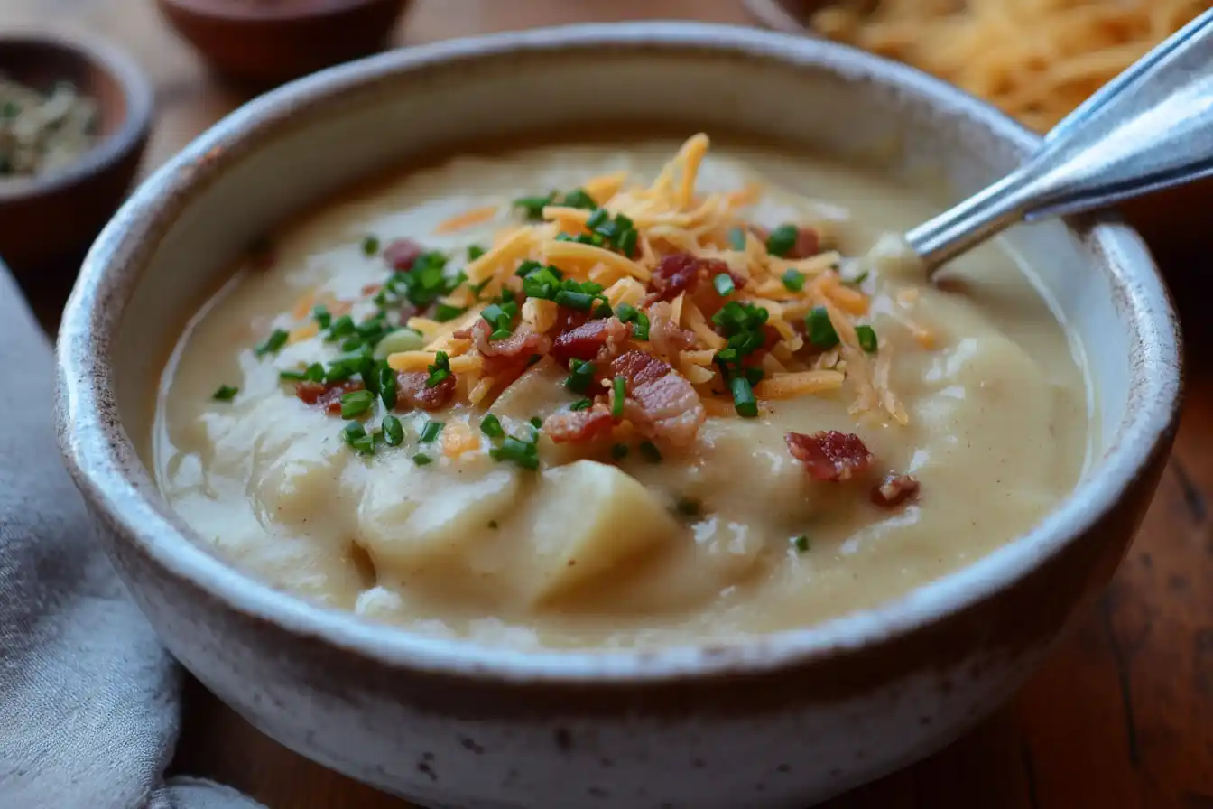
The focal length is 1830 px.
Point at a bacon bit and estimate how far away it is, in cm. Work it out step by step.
Position in the image: (659, 398)
Endpoints: (621, 354), (694, 439)
Size in the image = sqrt((694 - 621)**2 + (439 - 354)**2) = 112 px
Physical size ~ 1.6 cm
Distance = focal length * physical size / size in the image = 1830 * 1.6 / 112 = 26.1 cm
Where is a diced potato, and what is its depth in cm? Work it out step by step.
Position in the image: (588, 526)
Endpoints: (524, 571), (648, 491)
Size in the image = sqrt((648 - 524)**2 + (571 - 491)**2) = 148 px
Physical size ~ 2.0 cm
Distance = focal length * physical size / size in the image = 1830 * 2.0 / 148 = 24.7 cm
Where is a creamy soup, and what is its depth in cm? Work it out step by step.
Position in the image: (620, 398)
Endpoints: (162, 413), (1086, 391)
Size in the image = sqrt((1086 - 162)**2 + (413 - 391)**2) = 924 px
Physical size ~ 14.1 cm
Distance = focal length * physical size / size in the image = 1830 * 14.1 / 924 = 27.9 cm
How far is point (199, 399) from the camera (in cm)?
30.0
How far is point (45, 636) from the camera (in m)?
0.277
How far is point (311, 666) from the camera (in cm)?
22.7
